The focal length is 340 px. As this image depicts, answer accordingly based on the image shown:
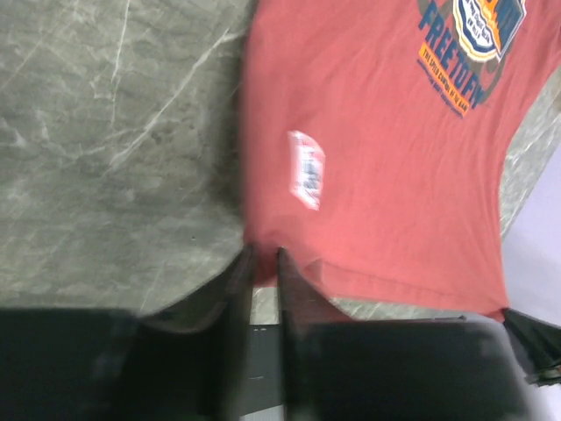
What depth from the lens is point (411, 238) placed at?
40.9cm

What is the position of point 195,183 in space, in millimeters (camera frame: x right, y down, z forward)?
(-60, -21, 246)

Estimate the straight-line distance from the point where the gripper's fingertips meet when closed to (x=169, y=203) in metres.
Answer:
0.12

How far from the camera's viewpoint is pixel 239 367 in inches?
4.33

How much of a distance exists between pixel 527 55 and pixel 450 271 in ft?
1.03

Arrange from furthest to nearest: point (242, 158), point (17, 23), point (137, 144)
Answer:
point (242, 158) → point (137, 144) → point (17, 23)

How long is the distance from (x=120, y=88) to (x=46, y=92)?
36 millimetres

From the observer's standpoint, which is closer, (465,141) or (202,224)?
(202,224)

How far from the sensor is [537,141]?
624 millimetres

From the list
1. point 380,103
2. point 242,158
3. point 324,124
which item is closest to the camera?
point 242,158

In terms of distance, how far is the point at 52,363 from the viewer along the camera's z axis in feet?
0.10

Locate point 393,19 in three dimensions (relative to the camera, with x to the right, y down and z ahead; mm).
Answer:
(99, -167, 294)

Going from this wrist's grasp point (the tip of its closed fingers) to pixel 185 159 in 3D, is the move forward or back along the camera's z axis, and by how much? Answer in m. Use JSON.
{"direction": "forward", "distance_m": 0.085}

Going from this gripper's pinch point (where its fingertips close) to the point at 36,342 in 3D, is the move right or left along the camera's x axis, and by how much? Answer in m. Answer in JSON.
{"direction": "left", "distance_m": 0.017}

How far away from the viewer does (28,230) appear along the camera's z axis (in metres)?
0.20

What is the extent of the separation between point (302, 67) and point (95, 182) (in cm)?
16.4

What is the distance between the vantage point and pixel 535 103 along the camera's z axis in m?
0.55

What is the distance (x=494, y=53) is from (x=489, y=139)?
0.402ft

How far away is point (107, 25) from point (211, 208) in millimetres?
133

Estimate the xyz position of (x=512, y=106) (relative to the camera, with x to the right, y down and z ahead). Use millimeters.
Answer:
(342, -156, 498)

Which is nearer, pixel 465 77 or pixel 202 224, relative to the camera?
pixel 202 224

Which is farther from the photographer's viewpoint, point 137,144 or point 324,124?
point 324,124

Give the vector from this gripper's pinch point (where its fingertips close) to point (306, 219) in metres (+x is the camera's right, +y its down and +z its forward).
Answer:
(0.029, -0.012, 0.142)

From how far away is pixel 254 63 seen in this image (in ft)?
0.75

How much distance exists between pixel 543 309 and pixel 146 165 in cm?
81.3

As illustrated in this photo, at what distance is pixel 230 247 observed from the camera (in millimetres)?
290

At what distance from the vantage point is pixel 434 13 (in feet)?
1.06
